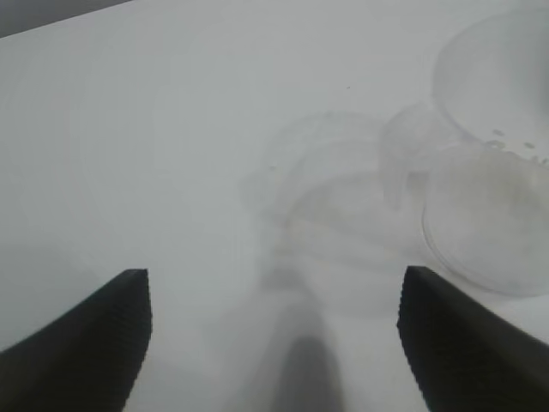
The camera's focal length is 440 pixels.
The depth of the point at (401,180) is 21 centimetres.
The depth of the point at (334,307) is 19 centimetres.
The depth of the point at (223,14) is 32 centimetres.
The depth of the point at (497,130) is 21 centimetres.
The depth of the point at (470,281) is 18 centimetres.
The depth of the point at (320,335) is 18 centimetres.
